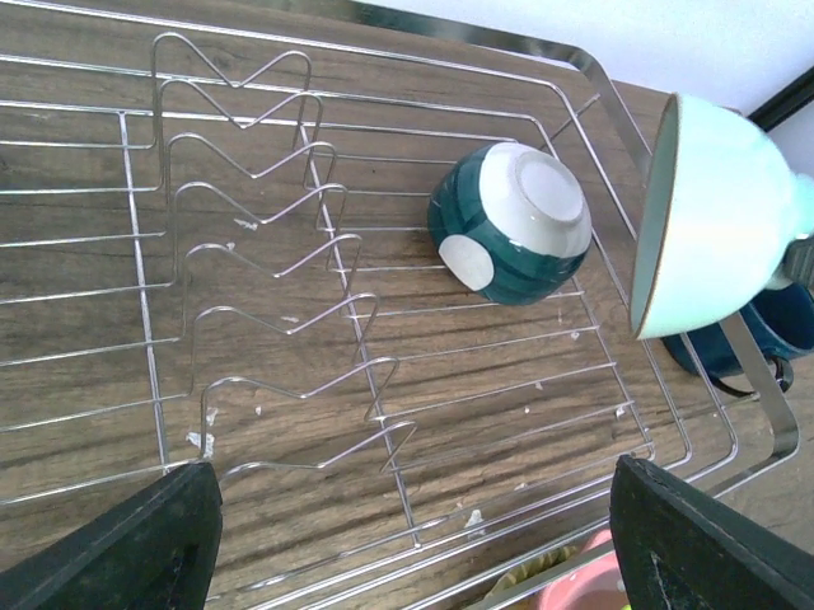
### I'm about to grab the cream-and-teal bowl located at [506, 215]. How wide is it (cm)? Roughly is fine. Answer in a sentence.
A gripper closing on the cream-and-teal bowl located at [506, 215] needs an opening of about 11 centimetres.

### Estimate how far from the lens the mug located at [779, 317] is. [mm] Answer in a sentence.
The mug located at [779, 317] sits 423 millimetres from the camera.

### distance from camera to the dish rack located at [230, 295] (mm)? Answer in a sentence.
The dish rack located at [230, 295] sits 297 millimetres from the camera.

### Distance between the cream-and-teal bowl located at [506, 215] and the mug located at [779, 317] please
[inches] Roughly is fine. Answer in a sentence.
As the crow flies, the cream-and-teal bowl located at [506, 215] to the mug located at [779, 317] is 11 inches.

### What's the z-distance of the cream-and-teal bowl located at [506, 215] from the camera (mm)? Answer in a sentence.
From the lens, the cream-and-teal bowl located at [506, 215] is about 307 millimetres away.

